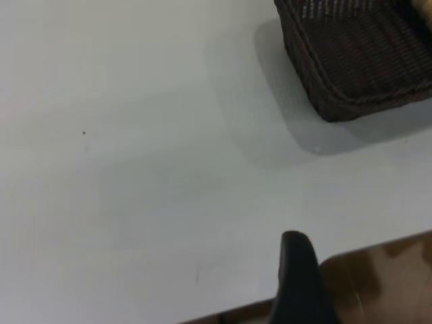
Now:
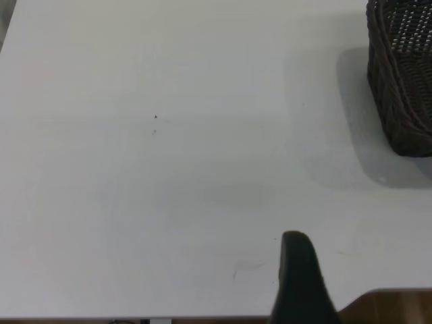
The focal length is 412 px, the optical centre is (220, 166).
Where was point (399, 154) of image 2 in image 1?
[328, 121]
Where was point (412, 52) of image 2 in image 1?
[323, 16]
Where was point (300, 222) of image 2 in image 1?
[248, 208]
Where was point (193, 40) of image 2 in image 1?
[104, 41]
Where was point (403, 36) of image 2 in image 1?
[312, 2]
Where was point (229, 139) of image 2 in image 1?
[163, 139]
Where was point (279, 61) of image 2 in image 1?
[196, 47]
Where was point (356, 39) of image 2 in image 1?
[268, 13]
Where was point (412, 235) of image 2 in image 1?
[353, 197]
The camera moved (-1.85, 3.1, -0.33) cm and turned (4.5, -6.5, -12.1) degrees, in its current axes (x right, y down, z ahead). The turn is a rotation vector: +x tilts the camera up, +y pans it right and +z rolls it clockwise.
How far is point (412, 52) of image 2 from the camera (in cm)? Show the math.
Same point in image 1: (323, 16)
Lens distortion: small
Without the rotation = (323, 16) rotated by (-4.5, 6.5, 12.1) degrees = (398, 76)
Shift in y = 76 - 52 = 24 px
Pixels from centre = 76 - 166 = -90 px
Depth = (focal length × move down - pixels from centre × move ahead) / shift = (412 × 3.1 - (-90) × (-0.33)) / 24 = (1277.2 - 29.7) / 24 = 1247.5 / 24 = 52.0 cm
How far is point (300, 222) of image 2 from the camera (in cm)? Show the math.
Same point in image 1: (248, 208)
Lens distortion: small
Without the rotation = (248, 208) rotated by (-4.5, 6.5, 12.1) degrees = (283, 252)
Shift in y = 252 - 222 = 30 px
Pixels from centre = 252 - 166 = 86 px
Depth = (focal length × move down - pixels from centre × move ahead) / shift = (412 × 3.1 - 86 × (-0.33)) / 30 = (1277.2 - (-28.38)) / 30 = 1305.58 / 30 = 43.5 cm
